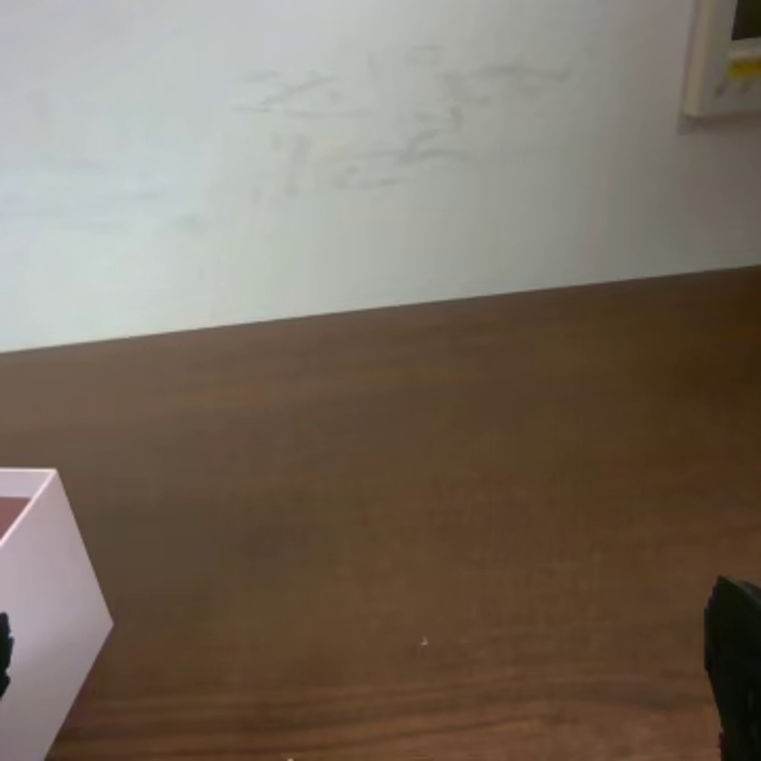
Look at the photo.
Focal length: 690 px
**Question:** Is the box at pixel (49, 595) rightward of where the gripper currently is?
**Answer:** No

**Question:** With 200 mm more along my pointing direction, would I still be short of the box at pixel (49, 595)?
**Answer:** No

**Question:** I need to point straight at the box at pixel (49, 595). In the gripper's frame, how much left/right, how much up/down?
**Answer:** 112 mm left / 122 mm down

